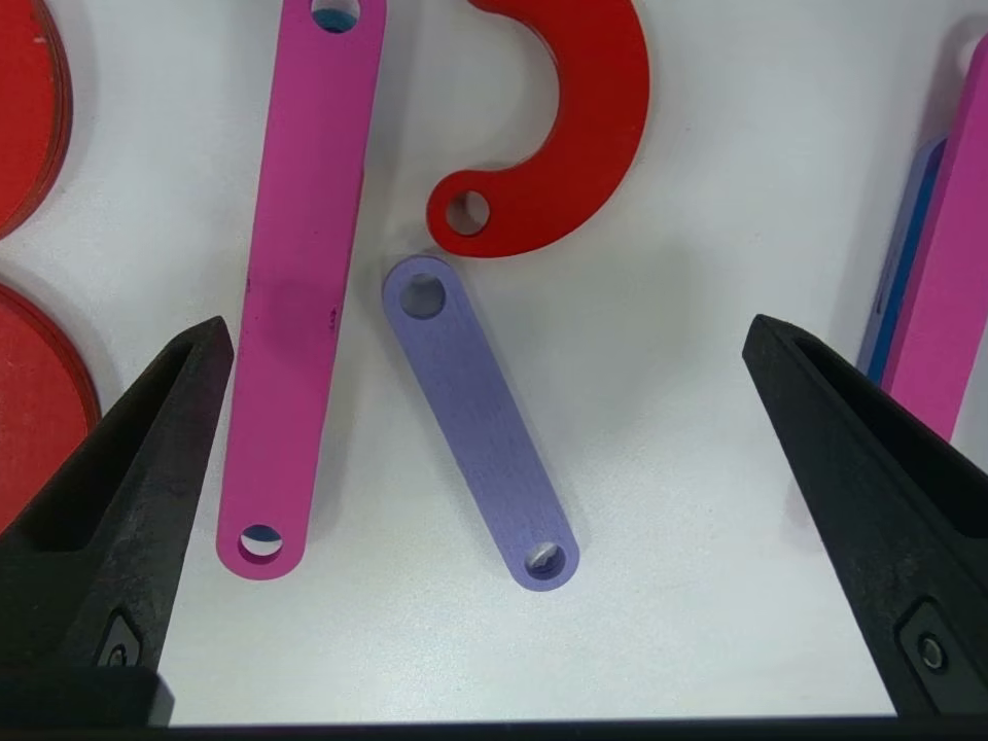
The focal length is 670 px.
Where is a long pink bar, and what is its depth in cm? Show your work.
Position in the image: (323, 83)
Endpoints: (247, 279), (344, 293)
Size in pixels = √((344 - 247)² + (293 - 279)²) = 98 px
Real size ≈ 2.0 cm
Distance = focal length × real size / size in pixels = 670 × 2.0 / 98 = 13.7 cm
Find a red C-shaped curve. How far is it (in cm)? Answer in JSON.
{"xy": [543, 193], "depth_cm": 14.2}
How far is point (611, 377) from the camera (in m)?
0.16
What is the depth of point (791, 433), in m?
0.10
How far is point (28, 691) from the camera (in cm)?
5.6
